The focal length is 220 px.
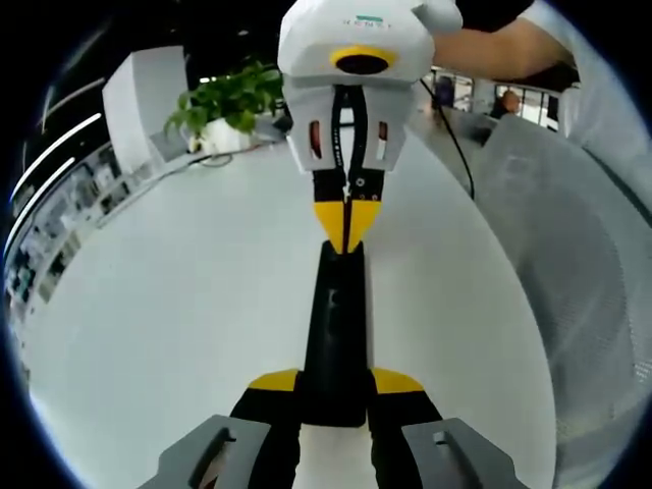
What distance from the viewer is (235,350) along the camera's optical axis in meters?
0.14

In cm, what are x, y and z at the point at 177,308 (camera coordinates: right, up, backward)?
(-15.8, -4.4, -16.8)

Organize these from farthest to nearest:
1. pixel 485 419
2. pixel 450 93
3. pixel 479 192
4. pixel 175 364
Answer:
pixel 450 93 → pixel 479 192 → pixel 175 364 → pixel 485 419

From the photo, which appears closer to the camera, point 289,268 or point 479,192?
point 289,268

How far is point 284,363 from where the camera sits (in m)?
0.13

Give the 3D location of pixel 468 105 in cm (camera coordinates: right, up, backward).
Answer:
(262.0, 318.8, -287.6)

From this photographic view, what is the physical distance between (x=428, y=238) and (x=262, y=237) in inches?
7.07

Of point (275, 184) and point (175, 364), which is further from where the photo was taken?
point (275, 184)

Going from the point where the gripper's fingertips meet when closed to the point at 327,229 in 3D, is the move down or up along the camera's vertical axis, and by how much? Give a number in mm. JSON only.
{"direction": "up", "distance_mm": 75}

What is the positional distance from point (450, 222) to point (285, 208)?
208mm

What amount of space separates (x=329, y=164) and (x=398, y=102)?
64mm

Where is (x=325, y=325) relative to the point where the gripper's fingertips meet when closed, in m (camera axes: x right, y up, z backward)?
(-0.005, 0.011, -0.011)

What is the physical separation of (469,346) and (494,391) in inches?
1.62

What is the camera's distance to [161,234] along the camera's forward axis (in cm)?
27.0

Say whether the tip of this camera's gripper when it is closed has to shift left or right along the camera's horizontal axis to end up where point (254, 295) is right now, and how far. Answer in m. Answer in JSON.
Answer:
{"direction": "left", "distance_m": 0.069}

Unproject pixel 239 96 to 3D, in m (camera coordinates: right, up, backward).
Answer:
(-0.261, 0.448, -0.404)

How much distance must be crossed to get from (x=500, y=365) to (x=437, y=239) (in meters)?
0.14

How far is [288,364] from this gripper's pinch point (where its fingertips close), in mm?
36

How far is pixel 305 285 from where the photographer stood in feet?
0.59

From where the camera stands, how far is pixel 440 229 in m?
0.22

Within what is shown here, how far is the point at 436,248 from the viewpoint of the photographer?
20.0 cm

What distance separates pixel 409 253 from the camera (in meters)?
0.20

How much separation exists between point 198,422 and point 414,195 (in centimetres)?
34.1

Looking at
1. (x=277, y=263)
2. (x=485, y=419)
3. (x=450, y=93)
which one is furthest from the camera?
(x=450, y=93)

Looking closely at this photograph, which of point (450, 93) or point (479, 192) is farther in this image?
point (450, 93)

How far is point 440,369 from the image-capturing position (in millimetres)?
120

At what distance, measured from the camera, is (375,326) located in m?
0.15
